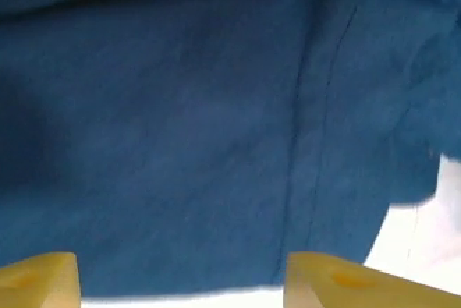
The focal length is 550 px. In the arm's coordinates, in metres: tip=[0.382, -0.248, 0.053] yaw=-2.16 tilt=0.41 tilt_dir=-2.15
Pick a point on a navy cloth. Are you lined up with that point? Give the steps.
Navy cloth: pixel (162, 9)
Going straight down, the gripper lands at: (124, 183)
Error right in the picture ≈ 0.010 m
Error up in the picture ≈ 0.037 m
Picture right, in the arm's axes = (cos(yaw), sin(yaw)) = (cos(-2.16), sin(-2.16)) = (-0.556, -0.831)
Picture up, in the arm's axes = (-sin(yaw), cos(yaw)) = (0.831, -0.556)
Move = error right * picture right + error up * picture up = 0.010 * (-0.556, -0.831) + 0.037 * (0.831, -0.556) = (0.025, -0.029) m
New position = tip + move = (0.382, -0.248) + (0.025, -0.029) = (0.407, -0.277) m
Distance to move = sqrt(0.025^2 + (-0.029)^2) = 0.038 m
Lined up (within 0.02 m)? 0.038 >= 0.02, so no
